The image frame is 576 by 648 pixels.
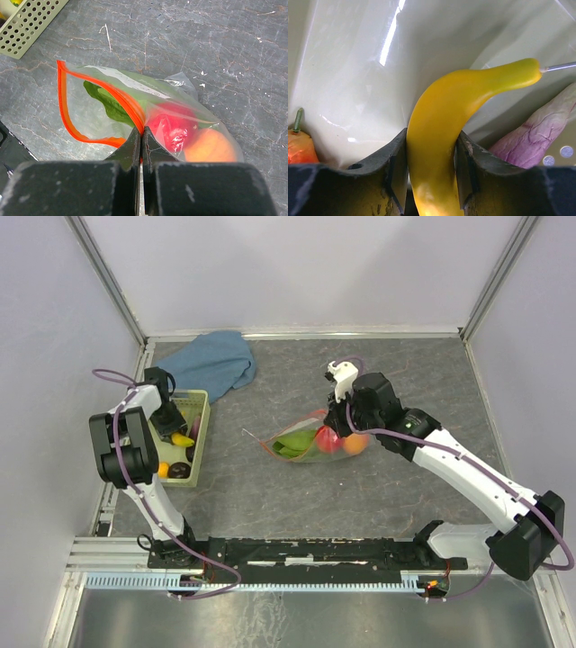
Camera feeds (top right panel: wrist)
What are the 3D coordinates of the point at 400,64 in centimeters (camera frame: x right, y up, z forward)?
(-2.3, 2.9, 11.7)

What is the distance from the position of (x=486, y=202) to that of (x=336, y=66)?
0.121 m

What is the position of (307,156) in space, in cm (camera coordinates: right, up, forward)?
(-11.0, -4.2, 15.1)

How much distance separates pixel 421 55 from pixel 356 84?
54 millimetres

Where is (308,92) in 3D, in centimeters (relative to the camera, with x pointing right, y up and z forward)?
(-9.7, 1.1, 13.4)

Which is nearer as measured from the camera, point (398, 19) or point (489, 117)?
point (398, 19)

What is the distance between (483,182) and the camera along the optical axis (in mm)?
58

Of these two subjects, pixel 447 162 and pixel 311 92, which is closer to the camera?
pixel 447 162

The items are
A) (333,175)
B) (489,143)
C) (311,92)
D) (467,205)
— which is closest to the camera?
(333,175)

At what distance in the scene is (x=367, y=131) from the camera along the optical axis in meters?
0.156

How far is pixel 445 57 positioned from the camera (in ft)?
0.370

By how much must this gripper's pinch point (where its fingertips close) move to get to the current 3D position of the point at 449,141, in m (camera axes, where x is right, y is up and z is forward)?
(0.011, -0.001, -0.043)

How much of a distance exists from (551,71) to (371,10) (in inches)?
4.66

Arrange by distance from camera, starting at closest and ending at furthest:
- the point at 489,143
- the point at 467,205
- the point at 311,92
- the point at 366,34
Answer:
the point at 467,205, the point at 366,34, the point at 311,92, the point at 489,143

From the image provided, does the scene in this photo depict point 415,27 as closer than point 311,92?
Yes

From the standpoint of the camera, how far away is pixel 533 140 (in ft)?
0.394

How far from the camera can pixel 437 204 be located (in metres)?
0.115

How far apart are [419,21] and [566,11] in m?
0.079

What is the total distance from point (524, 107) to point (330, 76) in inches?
5.72

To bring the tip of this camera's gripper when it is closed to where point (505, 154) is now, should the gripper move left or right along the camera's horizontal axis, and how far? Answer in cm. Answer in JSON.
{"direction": "right", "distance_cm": 5.5}

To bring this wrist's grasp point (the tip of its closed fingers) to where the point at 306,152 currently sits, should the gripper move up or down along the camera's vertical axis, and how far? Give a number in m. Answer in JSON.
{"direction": "down", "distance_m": 0.019}

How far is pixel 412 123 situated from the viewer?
0.359 feet

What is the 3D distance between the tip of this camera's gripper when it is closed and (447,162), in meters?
0.043

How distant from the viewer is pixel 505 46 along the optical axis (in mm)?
107

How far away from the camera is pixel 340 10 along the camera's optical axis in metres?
0.099

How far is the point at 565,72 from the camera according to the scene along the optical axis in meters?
0.115
